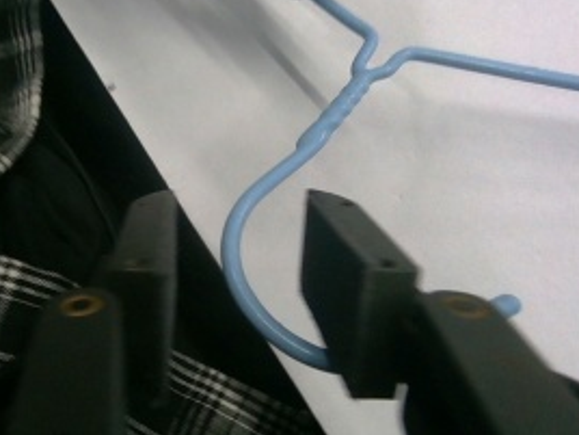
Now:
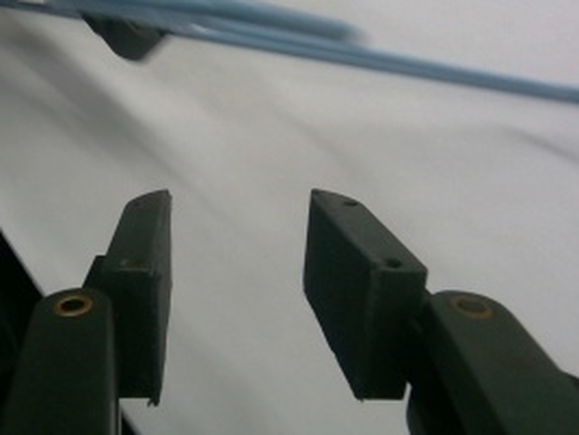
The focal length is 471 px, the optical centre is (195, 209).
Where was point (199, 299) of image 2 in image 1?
hidden
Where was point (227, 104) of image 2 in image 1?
out of view
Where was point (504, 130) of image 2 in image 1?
out of view
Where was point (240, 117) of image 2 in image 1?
[431, 14]
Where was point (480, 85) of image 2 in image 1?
out of view
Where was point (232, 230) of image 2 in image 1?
[413, 159]
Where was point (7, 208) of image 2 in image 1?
[134, 99]
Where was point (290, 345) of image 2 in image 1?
hidden
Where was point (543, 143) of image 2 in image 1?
out of view
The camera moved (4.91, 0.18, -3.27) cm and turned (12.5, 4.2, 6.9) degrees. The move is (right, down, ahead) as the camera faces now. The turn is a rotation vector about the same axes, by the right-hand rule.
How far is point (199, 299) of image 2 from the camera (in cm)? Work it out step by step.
Same point in image 1: hidden, so can't triangulate
Estimated depth ≈ 19.3 cm
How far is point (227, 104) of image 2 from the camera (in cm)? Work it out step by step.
Same point in image 1: out of view, so can't triangulate
Estimated depth ≈ 24.2 cm
